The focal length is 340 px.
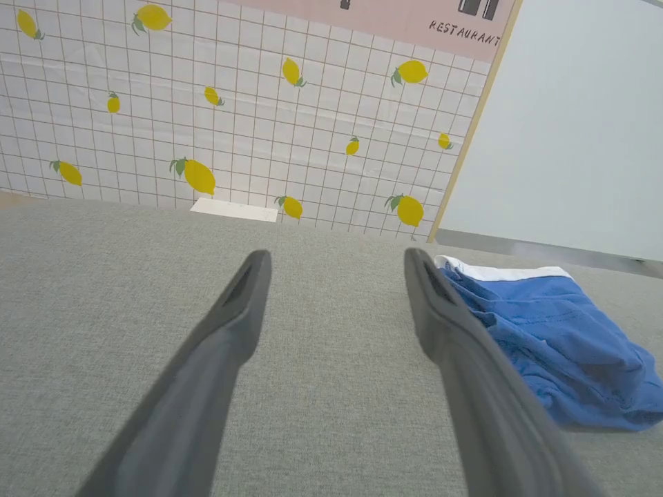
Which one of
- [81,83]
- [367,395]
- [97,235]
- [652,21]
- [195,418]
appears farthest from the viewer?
[652,21]

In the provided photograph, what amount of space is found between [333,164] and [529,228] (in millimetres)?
783

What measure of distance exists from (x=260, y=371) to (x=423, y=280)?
0.570 ft

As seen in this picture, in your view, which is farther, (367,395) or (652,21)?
(652,21)

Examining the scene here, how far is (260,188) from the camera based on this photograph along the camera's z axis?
0.909m

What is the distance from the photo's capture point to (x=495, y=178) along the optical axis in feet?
3.573

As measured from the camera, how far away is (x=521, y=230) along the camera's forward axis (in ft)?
3.937

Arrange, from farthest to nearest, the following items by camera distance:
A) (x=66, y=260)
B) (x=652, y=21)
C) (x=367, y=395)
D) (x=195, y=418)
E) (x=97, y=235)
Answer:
(x=652, y=21)
(x=97, y=235)
(x=66, y=260)
(x=367, y=395)
(x=195, y=418)

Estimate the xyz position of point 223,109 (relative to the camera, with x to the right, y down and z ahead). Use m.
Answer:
(-0.262, -0.339, 0.794)

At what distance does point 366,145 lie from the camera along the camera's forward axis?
2.823ft

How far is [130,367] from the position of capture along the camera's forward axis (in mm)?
216

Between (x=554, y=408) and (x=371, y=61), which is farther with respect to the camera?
(x=371, y=61)

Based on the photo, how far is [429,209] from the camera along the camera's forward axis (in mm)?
963

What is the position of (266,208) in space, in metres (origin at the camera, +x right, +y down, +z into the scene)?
(-0.182, -0.116, 0.940)

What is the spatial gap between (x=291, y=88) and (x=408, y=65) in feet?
0.914

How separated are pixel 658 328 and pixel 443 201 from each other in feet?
2.032

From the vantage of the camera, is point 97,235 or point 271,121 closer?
point 97,235

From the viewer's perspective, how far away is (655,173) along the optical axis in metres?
1.105

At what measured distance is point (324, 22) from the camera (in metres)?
0.714

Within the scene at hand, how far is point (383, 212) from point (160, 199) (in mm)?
622

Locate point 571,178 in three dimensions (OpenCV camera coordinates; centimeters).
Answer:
(79.4, -23.3, 110.1)

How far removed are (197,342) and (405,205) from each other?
922mm

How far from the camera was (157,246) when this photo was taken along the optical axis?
1.095ft
